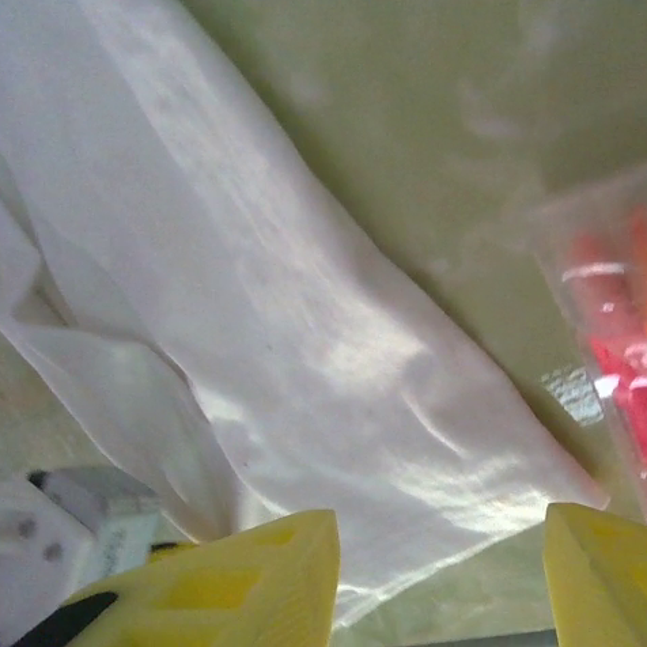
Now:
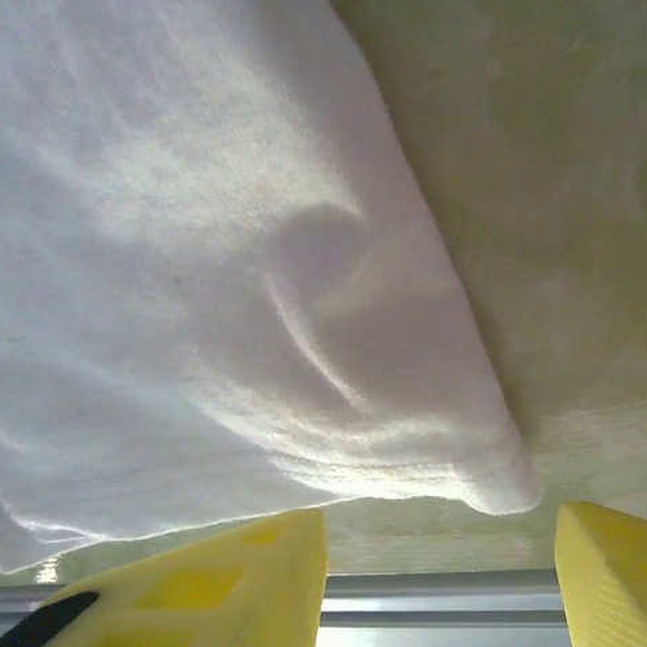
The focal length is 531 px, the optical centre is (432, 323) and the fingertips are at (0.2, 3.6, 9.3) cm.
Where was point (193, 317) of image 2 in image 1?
[380, 430]
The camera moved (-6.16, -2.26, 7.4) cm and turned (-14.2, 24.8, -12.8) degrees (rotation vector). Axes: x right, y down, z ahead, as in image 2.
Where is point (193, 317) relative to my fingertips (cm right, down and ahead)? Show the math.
Match in image 1: (380, 430)
Lens distortion: small
With the camera's turn undone = (380, 430) rotated by (14.2, -24.8, 12.8) degrees = (113, 257)
Disparity in x = 113 - 193 = -80 px
Pixels from centre = 113 - 432 = -319 px
Depth = (focal length × move right - pixels from centre × move ahead) / disparity = (531 × (-6.16) - (-319) × 7.4) / (-80) = (-3270.96 - (-2360.6)) / (-80) = -910.36 / (-80) = 11.4 cm
Right of the camera = (x - centre x) × depth / focal length = (193 - 432) × 11.4 / 531 = -5.1 cm
Down from the camera = (y - centre y) × depth / focal length = (317 - 323) × 11.4 / 531 = -0.1 cm
From the fingertips = (right, down, depth) - fingertips = (-5.1, -0.1, 11.4) - (0.2, 3.6, 9.3) = (-5.3, -3.7, 2.1) cm
If I closed now, would that point be between the fingertips? no
